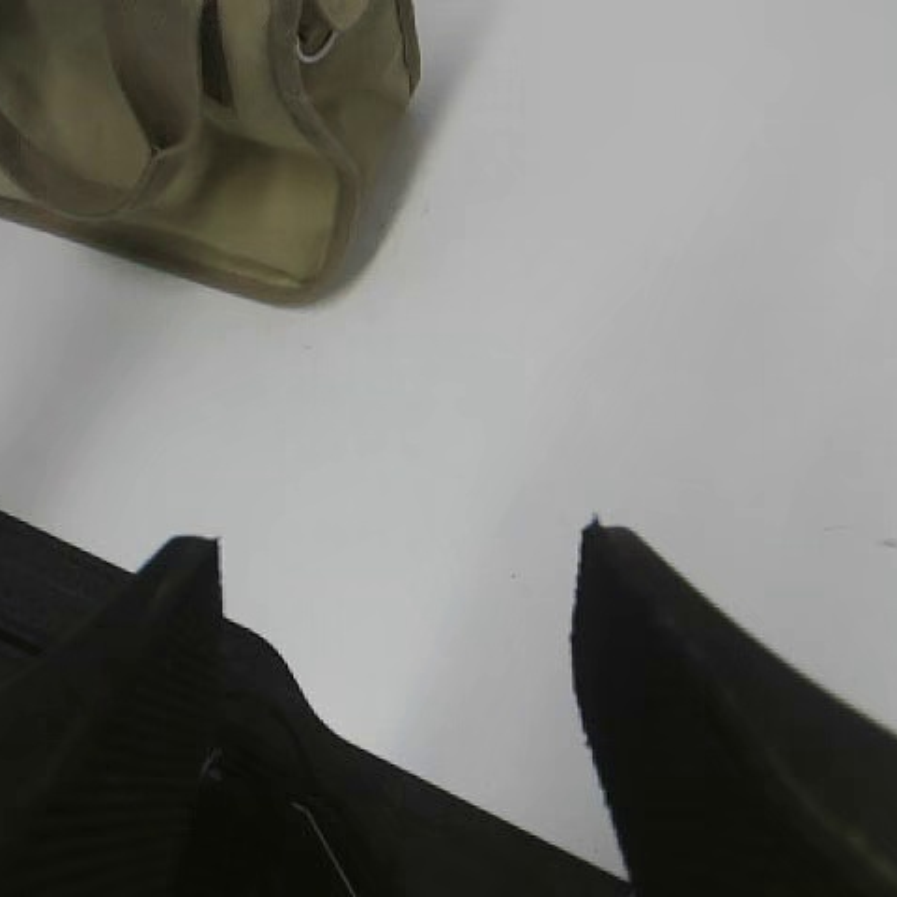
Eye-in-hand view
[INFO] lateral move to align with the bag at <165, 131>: 10 centimeters left
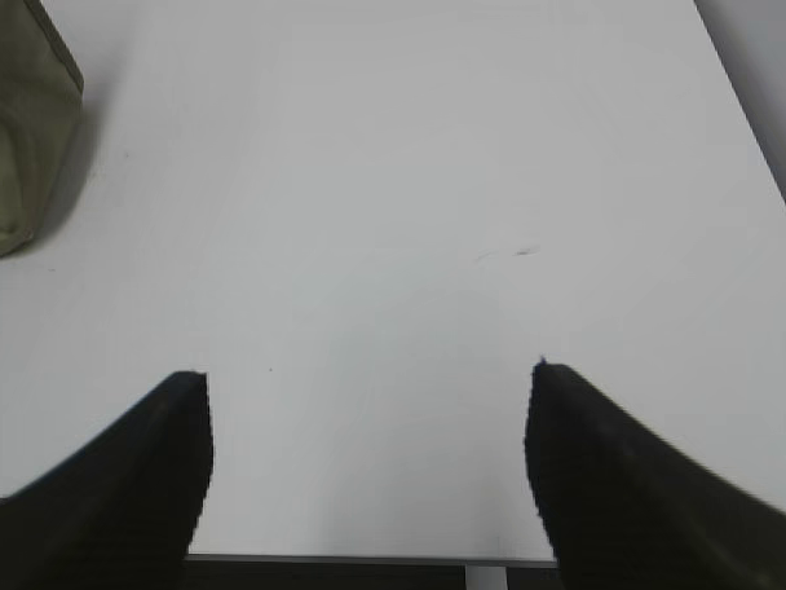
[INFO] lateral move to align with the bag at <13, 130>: 20 centimeters left
